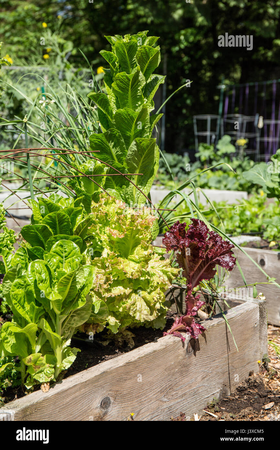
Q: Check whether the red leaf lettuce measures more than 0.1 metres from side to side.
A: yes
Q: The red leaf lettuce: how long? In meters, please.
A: 0.38
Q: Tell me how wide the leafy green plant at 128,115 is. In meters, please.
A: 0.21
